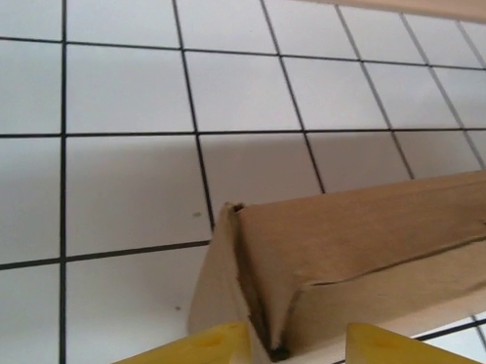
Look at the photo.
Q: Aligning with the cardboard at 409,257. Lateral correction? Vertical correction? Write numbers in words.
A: Right by twenty-eight millimetres / up by sixteen millimetres.
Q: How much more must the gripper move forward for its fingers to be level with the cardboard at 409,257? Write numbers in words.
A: Thirteen millimetres.
